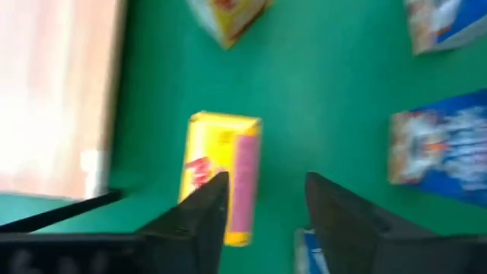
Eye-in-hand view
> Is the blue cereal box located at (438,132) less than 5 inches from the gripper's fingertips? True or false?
False.
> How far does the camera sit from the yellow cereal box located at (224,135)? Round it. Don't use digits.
Five inches.
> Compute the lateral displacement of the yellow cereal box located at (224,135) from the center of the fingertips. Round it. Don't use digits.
Left one inch.
